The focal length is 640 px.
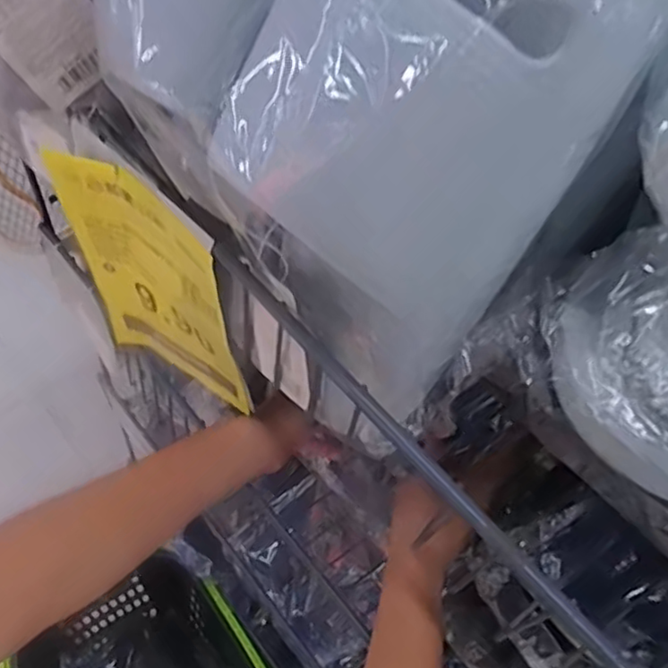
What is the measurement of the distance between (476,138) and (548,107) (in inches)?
0.83

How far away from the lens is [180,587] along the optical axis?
4.119 ft

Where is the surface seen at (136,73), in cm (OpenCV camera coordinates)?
(-8.3, -10.6, 27.5)

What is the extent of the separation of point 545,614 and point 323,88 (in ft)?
1.342

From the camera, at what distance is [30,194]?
66.3 centimetres

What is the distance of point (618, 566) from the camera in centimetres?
44.6

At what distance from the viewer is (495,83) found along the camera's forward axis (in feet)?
0.708

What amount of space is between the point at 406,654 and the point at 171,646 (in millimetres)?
911

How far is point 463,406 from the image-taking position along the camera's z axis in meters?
0.547

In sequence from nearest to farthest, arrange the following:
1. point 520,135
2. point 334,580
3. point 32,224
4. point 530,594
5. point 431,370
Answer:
1. point 520,135
2. point 431,370
3. point 530,594
4. point 32,224
5. point 334,580

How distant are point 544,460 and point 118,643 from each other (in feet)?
3.110

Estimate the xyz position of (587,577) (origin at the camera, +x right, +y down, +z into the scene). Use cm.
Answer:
(17.5, 17.2, 45.4)

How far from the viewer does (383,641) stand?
42.2 centimetres

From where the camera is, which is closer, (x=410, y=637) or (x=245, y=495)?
(x=410, y=637)

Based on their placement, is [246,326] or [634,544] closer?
[246,326]

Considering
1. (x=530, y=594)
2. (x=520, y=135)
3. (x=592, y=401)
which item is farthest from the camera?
(x=530, y=594)

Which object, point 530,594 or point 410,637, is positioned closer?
point 410,637

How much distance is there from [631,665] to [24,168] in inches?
26.58

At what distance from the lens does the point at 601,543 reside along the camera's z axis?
17.97 inches

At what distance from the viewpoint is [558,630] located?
1.526ft

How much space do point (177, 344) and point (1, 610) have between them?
22.8cm

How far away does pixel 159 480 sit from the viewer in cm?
45.1

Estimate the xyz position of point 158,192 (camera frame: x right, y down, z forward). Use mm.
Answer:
(-96, -74, 349)
